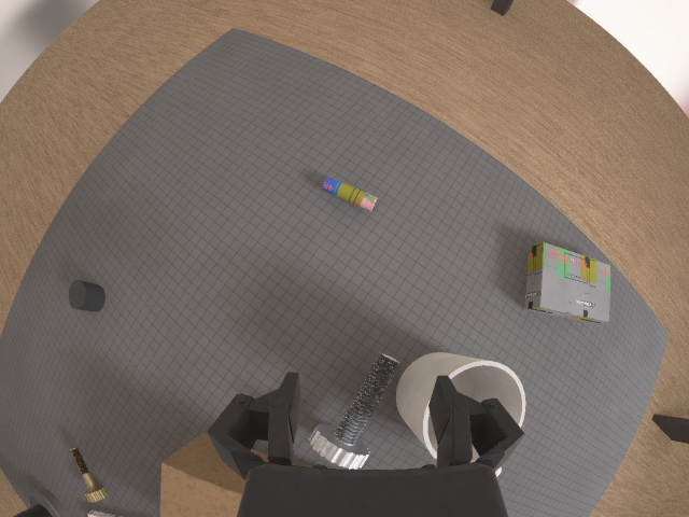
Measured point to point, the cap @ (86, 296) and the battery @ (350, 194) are 278 millimeters apart.
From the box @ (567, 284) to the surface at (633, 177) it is 2161 millimeters.
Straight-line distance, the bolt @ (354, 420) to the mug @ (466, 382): 108 millimeters.
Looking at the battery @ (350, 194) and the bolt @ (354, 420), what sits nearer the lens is the bolt.
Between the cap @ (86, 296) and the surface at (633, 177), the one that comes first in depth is the cap @ (86, 296).
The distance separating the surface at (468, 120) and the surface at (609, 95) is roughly 1702 millimeters.
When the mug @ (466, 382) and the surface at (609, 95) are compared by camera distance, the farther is the surface at (609, 95).
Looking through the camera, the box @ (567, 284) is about 239 millimeters away.
